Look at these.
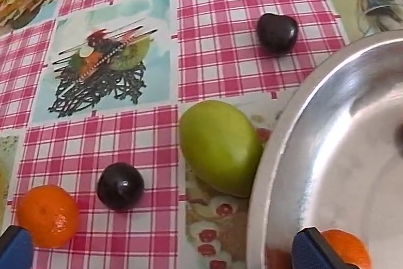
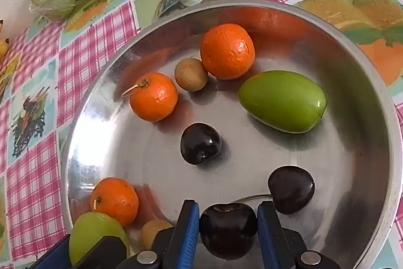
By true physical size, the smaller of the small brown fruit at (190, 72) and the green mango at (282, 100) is the small brown fruit.
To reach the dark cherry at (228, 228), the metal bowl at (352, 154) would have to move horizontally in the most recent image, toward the left.
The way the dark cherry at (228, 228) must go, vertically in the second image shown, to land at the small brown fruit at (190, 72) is up.
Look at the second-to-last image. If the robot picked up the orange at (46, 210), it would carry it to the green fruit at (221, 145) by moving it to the right in the frame.
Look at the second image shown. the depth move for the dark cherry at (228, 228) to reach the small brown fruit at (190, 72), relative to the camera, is farther
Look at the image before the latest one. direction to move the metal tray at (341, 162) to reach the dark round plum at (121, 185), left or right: left
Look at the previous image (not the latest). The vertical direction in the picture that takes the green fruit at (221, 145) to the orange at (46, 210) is down.
